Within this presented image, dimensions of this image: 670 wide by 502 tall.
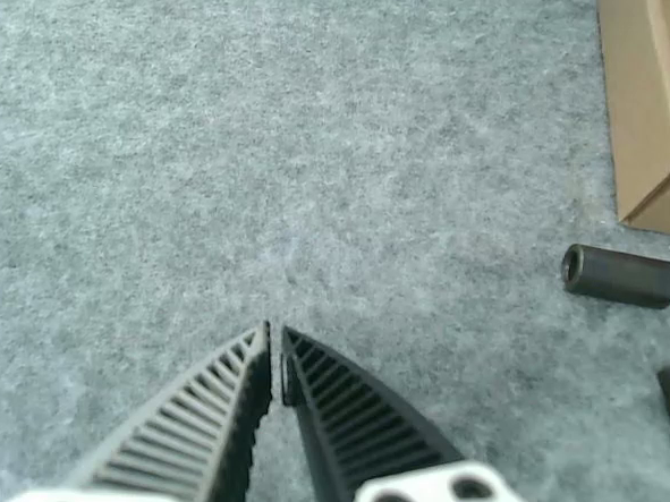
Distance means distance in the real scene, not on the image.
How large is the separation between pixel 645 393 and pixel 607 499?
0.037 m

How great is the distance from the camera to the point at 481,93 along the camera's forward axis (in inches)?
9.14

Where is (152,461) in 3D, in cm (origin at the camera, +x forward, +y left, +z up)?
(8.3, 3.0, -3.4)

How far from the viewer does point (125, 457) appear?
3.25 inches

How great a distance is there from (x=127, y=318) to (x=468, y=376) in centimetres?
12.2

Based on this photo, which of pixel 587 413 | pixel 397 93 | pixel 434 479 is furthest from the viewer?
pixel 397 93

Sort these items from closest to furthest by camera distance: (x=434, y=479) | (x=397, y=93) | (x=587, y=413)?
(x=434, y=479)
(x=587, y=413)
(x=397, y=93)

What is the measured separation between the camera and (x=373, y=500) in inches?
2.83

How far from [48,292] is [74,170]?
2.19 inches

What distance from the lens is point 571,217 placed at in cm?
20.2

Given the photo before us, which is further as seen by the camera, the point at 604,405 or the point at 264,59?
the point at 264,59

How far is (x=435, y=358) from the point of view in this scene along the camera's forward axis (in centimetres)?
17.5

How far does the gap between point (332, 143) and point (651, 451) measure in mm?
160

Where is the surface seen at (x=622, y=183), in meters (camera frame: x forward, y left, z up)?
(0.203, -0.113, 0.027)

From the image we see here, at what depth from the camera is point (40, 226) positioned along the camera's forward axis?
0.203 m

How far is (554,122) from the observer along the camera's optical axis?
22.2 cm

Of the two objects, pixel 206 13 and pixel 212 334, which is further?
pixel 206 13

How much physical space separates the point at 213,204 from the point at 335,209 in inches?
1.94

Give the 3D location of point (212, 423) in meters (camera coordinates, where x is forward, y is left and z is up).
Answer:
(0.093, 0.022, -0.032)

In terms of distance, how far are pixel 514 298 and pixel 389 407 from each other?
0.347ft

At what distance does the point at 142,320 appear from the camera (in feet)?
0.604

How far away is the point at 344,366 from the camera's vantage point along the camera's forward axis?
11.2cm

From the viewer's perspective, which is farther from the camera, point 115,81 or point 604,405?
point 115,81
